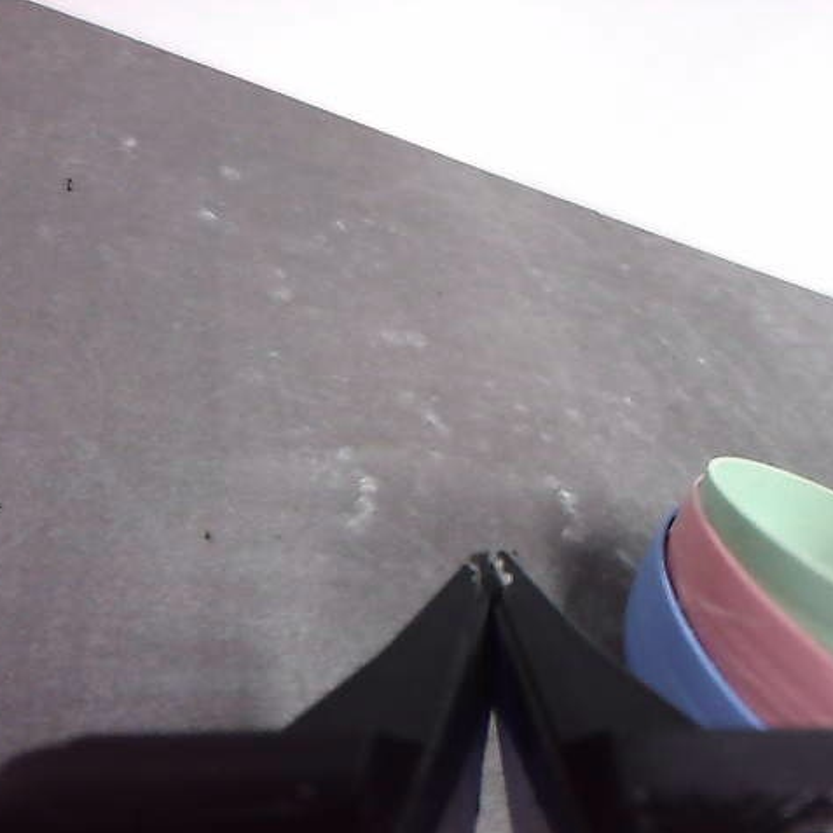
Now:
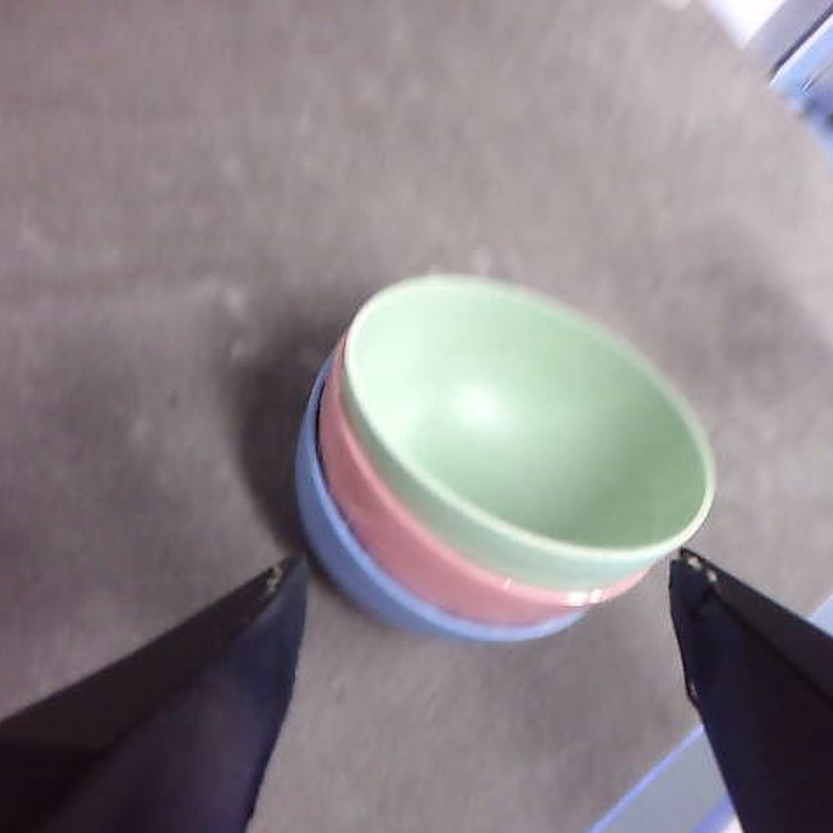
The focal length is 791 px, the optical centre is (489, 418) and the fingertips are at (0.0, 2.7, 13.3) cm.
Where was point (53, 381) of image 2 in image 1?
[433, 511]
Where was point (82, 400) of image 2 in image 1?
[451, 531]
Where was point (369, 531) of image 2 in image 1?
[721, 625]
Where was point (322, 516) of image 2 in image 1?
[670, 630]
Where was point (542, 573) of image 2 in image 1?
out of view
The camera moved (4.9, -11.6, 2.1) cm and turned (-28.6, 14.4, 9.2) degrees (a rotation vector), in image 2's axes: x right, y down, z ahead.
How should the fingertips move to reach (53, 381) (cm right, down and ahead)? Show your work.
In image 1: (433, 511)
Lens distortion: small
With the camera's turn undone = (433, 511) rotated by (28.6, -14.4, -9.2) degrees = (193, 121)
Disparity in y = 121 - 381 = -260 px
Pixels from centre = 121 - 418 = -297 px
Depth = (focal length * move down - pixels from centre * move ahead) / disparity = (791 * (-11.6) - (-297) * 2.1) / (-260) = (-9175.6 - (-623.7)) / (-260) = -8551.9 / (-260) = 32.9 cm
Right of the camera = (x - centre x) * depth / focal length = (53 - 489) * 32.9 / 791 = -18.1 cm
Down from the camera = (y - centre y) * depth / focal length = (381 - 418) * 32.9 / 791 = -1.5 cm
Offset = (right, down, depth) - fingertips = (-18.1, -1.5, 32.9) - (0.0, 2.7, 13.3) = (-18.1, -4.2, 19.6) cm
Would the fingertips close on that exact spot? no
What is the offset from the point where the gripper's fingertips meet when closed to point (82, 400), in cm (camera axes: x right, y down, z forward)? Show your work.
In image 1: (451, 531)
Lens distortion: small
With the camera's turn undone = (451, 531) rotated by (28.6, -14.4, -9.2) degrees = (220, 141)
Disparity in y = 141 - 400 = -259 px
Pixels from centre = 141 - 418 = -277 px
Depth = (focal length * move down - pixels from centre * move ahead) / disparity = (791 * (-11.6) - (-277) * 2.1) / (-259) = (-9175.6 - (-581.7)) / (-259) = -8593.9 / (-259) = 33.2 cm
Right of the camera ≈ -16.9 cm
Down from the camera ≈ -0.7 cm
Offset = (right, down, depth) - fingertips = (-16.9, -0.7, 33.2) - (0.0, 2.7, 13.3) = (-16.9, -3.4, 19.9) cm
Would the fingertips close on that exact spot? no
